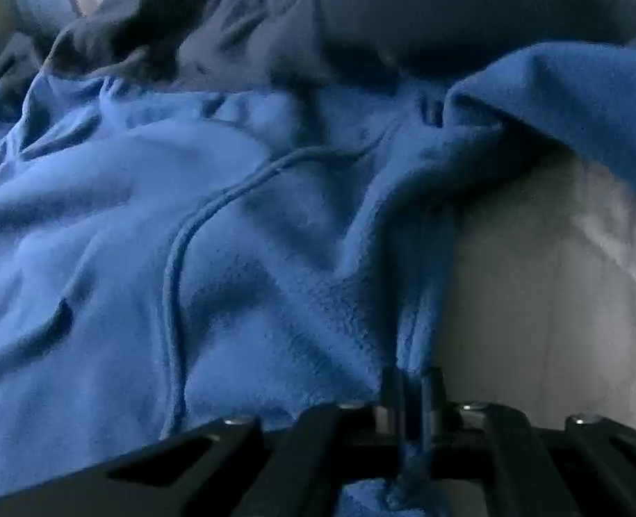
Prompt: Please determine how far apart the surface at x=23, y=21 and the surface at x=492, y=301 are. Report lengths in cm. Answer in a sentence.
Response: The real-world distance between the surface at x=23, y=21 and the surface at x=492, y=301 is approximately 78.7 cm.

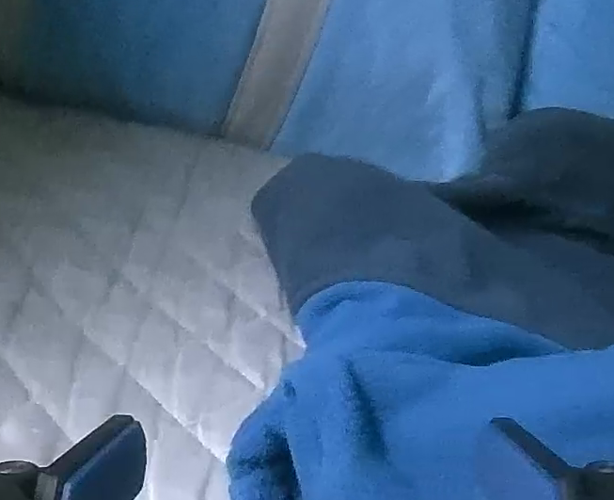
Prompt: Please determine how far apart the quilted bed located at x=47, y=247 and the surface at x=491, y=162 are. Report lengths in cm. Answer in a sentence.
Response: The real-world distance between the quilted bed located at x=47, y=247 and the surface at x=491, y=162 is approximately 29.5 cm.

